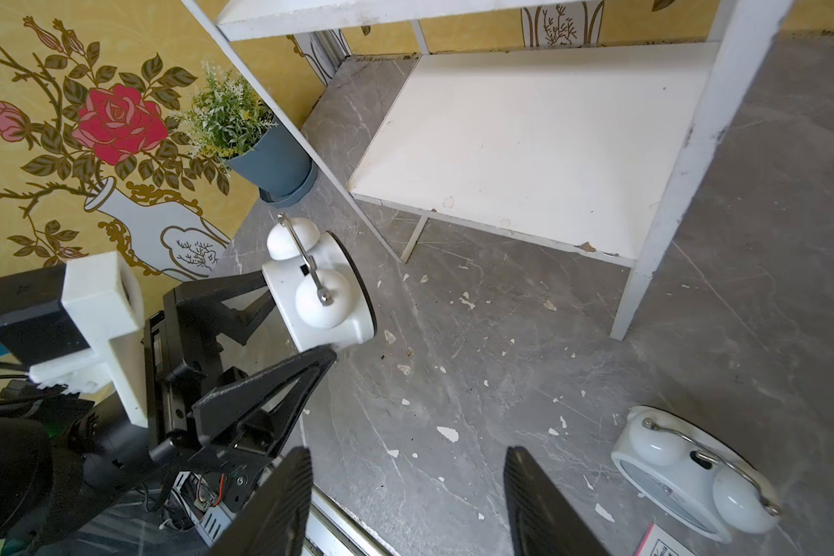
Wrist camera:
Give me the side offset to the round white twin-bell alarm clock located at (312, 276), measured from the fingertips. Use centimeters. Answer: Left by 5.5cm.
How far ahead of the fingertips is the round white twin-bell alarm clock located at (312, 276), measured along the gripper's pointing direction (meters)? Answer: 0.118m.
